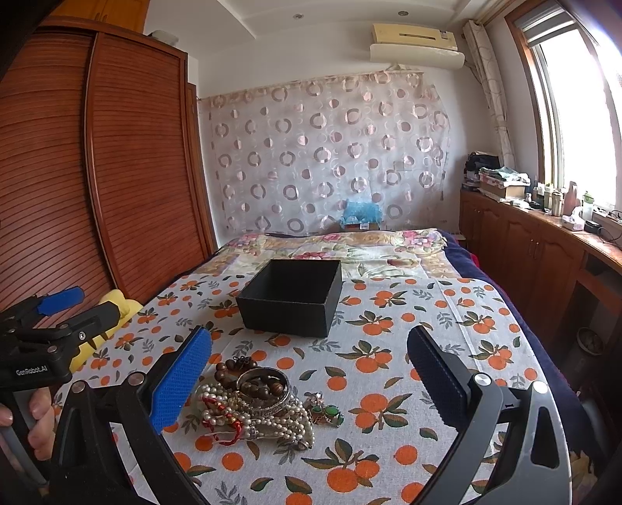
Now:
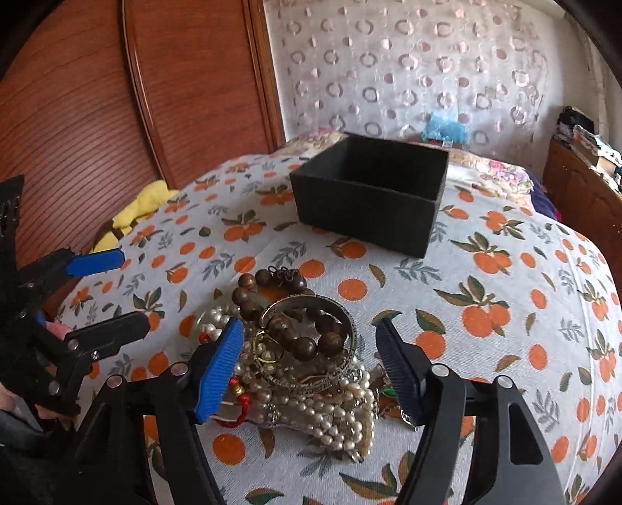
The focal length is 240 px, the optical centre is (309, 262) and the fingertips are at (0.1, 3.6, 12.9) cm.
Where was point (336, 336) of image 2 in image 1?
[279, 385]
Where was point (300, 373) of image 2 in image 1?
[264, 406]
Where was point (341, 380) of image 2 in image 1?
[286, 406]
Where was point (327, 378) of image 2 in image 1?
[277, 403]
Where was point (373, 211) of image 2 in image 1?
[289, 317]
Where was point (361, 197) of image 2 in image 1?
[281, 310]
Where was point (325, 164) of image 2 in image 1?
[256, 285]
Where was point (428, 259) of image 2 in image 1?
[331, 337]
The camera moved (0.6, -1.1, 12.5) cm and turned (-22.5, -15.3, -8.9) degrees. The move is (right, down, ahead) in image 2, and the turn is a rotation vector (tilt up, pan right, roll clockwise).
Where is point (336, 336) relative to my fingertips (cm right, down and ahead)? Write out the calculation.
Match in image 1: (279, 385)
Lens distortion: too large to triangulate
Depth ≈ 12.2 cm
Right of the camera ≈ 1.4 cm
Down from the camera ≈ 4.0 cm
From the fingertips = (right, down, depth) - fingertips = (1.4, 4.0, 12.2) - (0.1, 3.6, 12.9) = (1.3, 0.4, -0.7) cm
Would closing now pinch that exact spot? yes
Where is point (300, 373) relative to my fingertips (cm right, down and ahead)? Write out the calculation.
Match in image 1: (264, 406)
Lens distortion: too large to triangulate
Depth ≈ 12.0 cm
Right of the camera ≈ -0.5 cm
Down from the camera ≈ 6.0 cm
From the fingertips = (right, down, depth) - fingertips = (-0.5, 6.0, 12.0) - (0.1, 3.6, 12.9) = (-0.6, 2.4, -0.9) cm
Would closing now pinch that exact spot? no
